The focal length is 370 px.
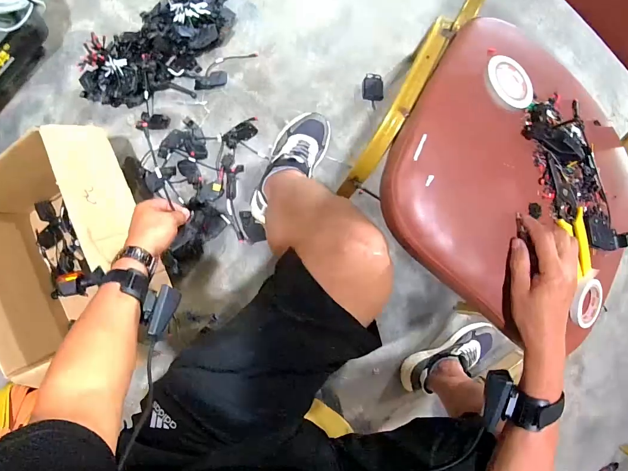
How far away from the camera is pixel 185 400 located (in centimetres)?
34.4

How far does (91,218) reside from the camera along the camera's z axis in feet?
1.729

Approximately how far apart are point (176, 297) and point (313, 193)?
21.8 cm

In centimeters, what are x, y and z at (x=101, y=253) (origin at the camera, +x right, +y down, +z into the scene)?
(-33.9, 2.4, 51.8)

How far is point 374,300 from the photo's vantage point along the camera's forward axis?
0.368 meters

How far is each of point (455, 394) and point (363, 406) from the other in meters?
0.292

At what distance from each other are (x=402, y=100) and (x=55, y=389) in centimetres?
50.6

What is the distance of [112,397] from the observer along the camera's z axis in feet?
0.933

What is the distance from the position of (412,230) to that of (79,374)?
1.205 feet

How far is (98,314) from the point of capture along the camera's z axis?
0.327 m

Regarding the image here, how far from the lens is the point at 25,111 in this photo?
0.759m

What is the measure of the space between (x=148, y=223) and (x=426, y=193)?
0.348m

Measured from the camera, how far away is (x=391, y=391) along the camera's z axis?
0.833 m

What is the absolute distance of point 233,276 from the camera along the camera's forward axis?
2.662 feet

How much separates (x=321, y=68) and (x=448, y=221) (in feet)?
2.016

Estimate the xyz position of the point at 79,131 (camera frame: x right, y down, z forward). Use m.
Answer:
(-0.422, -0.209, 0.562)

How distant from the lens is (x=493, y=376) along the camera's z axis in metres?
0.358

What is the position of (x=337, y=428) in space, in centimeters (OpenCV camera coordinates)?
(5.5, 32.8, 57.2)
